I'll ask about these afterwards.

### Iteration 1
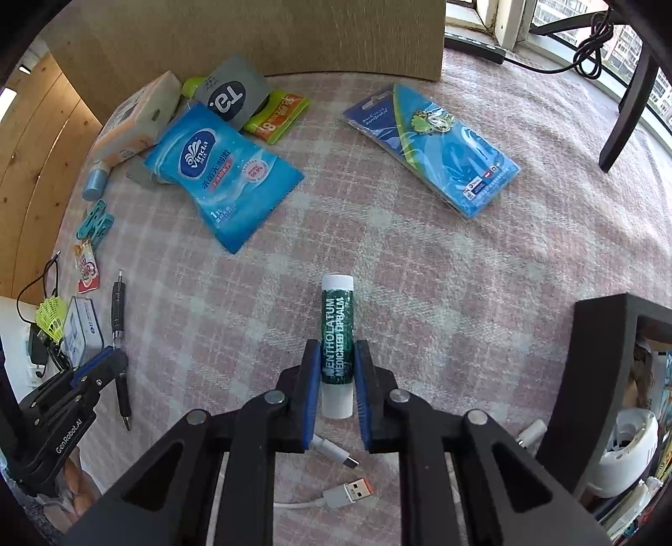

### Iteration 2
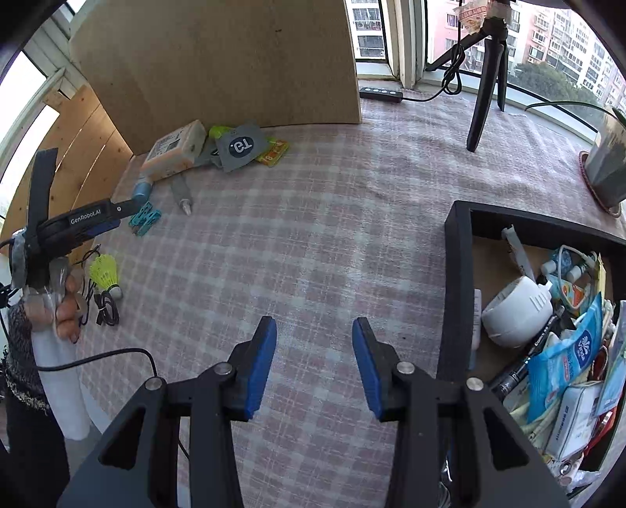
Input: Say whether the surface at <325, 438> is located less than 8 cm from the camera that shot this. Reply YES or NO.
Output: NO
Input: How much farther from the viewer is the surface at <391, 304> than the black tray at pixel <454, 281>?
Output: 3.4 cm
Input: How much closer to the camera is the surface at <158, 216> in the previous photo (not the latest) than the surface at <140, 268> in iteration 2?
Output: 13.3 cm
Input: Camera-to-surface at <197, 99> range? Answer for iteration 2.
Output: 29.0 cm
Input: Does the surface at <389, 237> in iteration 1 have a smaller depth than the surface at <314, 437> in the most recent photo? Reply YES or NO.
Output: YES
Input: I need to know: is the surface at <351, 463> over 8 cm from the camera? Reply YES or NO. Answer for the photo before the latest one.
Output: YES
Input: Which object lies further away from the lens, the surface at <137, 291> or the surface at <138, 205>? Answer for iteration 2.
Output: The surface at <137, 291>
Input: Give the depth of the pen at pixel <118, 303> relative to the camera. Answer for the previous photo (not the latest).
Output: 16.6 cm
